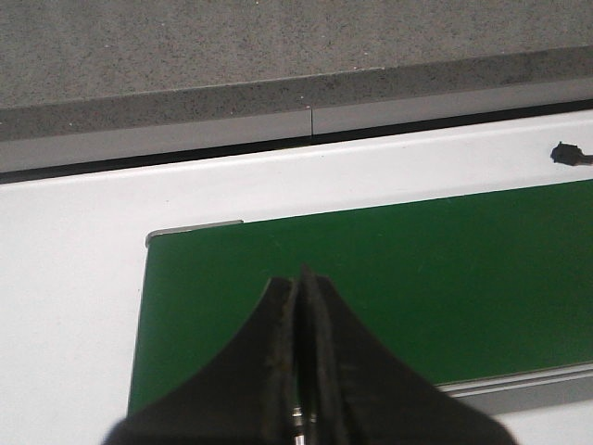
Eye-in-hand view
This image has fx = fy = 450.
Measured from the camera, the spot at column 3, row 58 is 53.0 cm away.
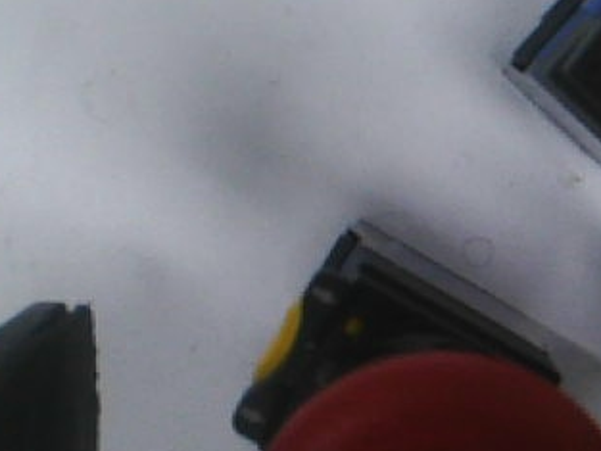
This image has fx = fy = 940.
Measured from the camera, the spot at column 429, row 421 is 8.8 cm away.
